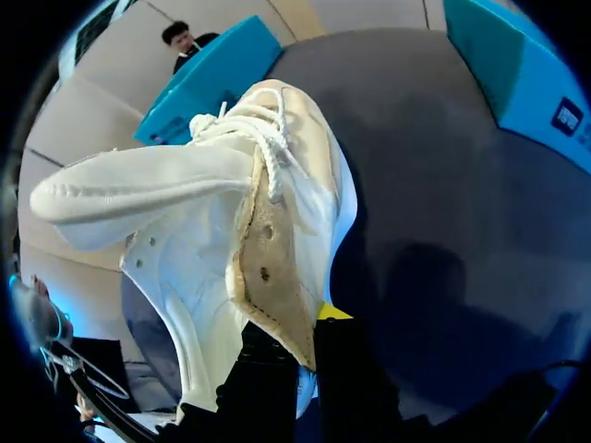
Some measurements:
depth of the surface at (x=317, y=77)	256 mm
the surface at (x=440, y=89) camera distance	163 mm
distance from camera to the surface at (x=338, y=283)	171 mm
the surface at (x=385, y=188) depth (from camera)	172 mm
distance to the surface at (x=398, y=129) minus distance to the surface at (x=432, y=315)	50 mm
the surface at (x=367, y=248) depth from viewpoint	167 mm
